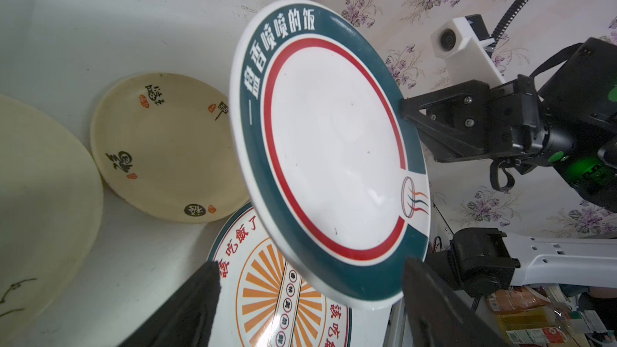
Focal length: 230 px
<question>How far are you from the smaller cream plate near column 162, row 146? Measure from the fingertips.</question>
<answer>19 cm</answer>
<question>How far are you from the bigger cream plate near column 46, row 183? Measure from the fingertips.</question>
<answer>19 cm</answer>
